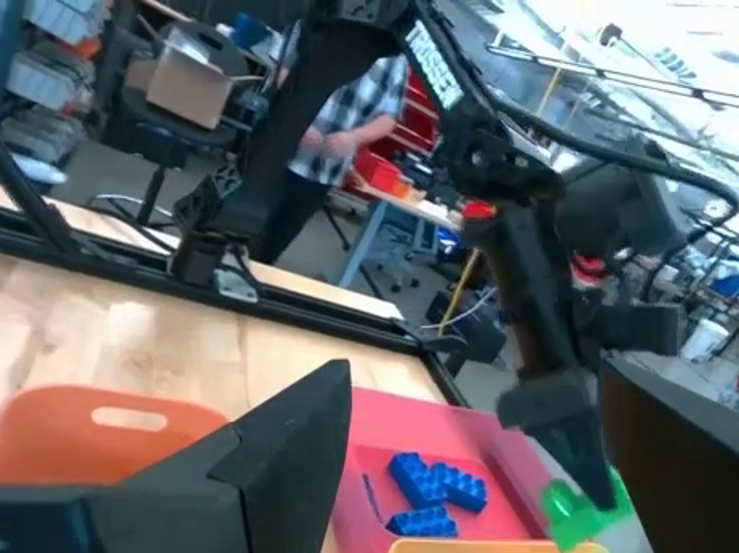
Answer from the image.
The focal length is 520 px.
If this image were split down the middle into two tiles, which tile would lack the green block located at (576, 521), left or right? left
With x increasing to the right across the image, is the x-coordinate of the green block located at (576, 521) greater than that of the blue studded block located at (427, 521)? yes
